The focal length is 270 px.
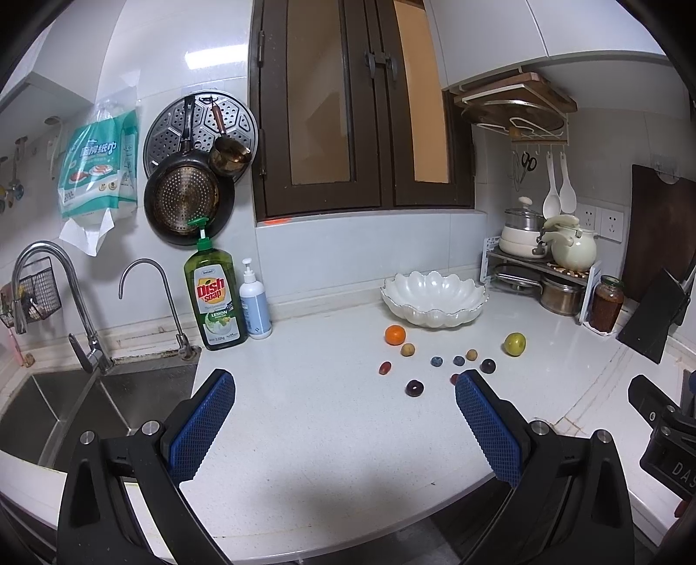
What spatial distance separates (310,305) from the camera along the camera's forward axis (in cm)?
71.7

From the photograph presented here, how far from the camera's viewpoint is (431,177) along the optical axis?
0.805m

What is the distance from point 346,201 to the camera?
735 millimetres

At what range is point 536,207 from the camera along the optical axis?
0.677m

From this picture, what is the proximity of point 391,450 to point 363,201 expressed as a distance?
2.140ft

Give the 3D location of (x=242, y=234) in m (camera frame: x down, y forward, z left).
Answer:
(-0.150, 0.609, 0.252)

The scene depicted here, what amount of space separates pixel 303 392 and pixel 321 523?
24.1 centimetres

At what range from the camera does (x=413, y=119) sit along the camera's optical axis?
0.709 m

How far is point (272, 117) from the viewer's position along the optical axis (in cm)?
58.4

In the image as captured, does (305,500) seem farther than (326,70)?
No

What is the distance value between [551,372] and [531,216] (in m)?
0.492

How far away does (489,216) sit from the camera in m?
0.838

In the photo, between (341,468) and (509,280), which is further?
(509,280)

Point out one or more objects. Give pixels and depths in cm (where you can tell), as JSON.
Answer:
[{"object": "sink", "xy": [57, 409]}, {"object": "pump bottle", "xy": [255, 304], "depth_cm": 57.5}, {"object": "empty white scalloped bowl", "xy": [433, 299], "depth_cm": 74.1}, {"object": "green fruit", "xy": [515, 344], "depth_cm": 45.4}, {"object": "dish soap bottle", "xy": [215, 296], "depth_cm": 52.3}]

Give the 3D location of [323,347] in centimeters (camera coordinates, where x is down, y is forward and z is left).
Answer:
(11.3, 56.6, 4.6)

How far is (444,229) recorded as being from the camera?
79.2 cm

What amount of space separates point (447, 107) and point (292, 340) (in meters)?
0.910
